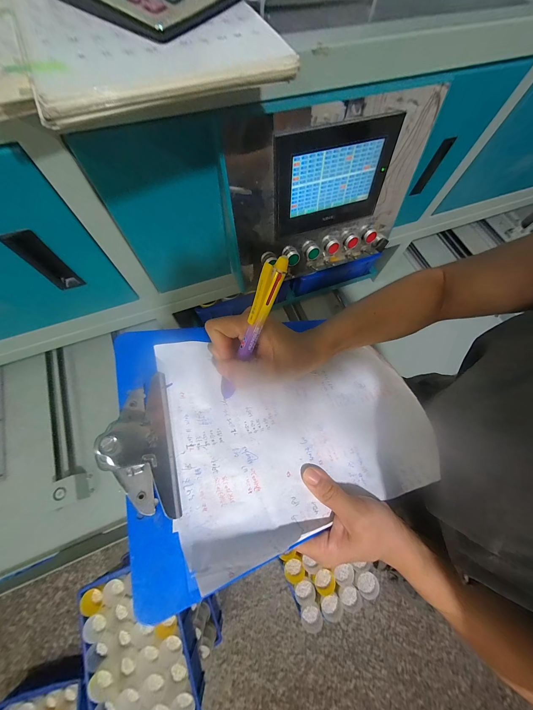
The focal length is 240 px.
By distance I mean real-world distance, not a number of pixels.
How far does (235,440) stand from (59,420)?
74.8cm

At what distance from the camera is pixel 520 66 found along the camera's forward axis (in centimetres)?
39.3

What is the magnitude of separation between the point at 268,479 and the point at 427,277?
0.969 ft

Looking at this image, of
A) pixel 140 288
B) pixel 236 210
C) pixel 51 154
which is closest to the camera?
pixel 51 154

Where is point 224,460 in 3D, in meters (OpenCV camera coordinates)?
(-0.037, 0.092, 0.212)

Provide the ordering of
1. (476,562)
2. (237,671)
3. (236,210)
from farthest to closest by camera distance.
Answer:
(237,671), (236,210), (476,562)

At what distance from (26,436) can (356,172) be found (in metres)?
1.035

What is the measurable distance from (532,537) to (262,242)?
1.531ft

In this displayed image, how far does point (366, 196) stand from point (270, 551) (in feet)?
1.747

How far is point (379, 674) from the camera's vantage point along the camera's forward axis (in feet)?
3.144

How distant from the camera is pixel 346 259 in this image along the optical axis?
54.8 cm

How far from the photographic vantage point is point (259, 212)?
397mm

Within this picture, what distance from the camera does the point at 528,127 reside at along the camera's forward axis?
52.4 cm

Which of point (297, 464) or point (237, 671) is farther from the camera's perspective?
point (237, 671)

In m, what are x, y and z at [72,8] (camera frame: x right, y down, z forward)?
(-0.181, -0.323, 0.226)

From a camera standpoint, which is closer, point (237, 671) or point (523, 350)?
point (523, 350)

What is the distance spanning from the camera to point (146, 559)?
16.9 cm

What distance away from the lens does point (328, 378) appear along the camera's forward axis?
29.8cm

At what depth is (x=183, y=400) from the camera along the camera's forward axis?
22.4 cm

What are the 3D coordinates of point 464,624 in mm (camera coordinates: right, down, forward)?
(184, 250, 225)

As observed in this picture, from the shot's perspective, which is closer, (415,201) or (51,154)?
(51,154)

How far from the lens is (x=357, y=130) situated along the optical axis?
0.355 meters

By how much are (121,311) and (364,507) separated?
0.576m
